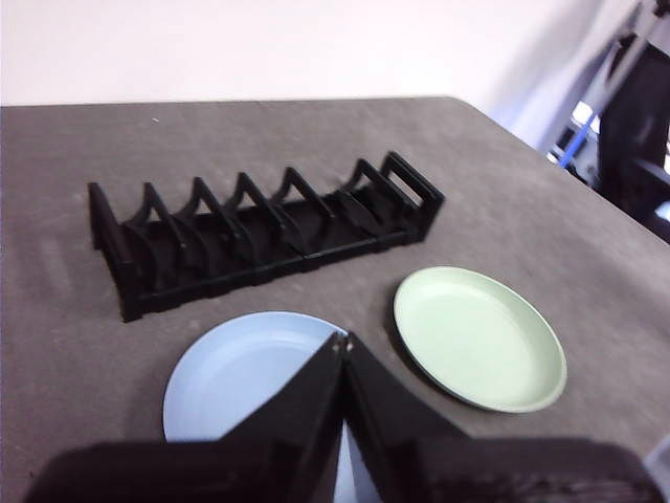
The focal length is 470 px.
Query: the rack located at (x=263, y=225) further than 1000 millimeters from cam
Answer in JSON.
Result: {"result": false}
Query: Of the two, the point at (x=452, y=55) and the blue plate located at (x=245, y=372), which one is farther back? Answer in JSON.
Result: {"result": "point at (x=452, y=55)"}
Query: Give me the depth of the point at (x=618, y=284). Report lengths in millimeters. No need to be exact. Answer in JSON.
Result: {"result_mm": 724}
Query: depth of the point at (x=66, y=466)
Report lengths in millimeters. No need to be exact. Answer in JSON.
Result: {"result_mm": 54}
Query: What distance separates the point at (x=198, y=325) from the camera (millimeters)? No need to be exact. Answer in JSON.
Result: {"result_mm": 468}
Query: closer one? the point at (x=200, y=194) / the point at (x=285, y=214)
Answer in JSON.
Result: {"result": "point at (x=200, y=194)"}
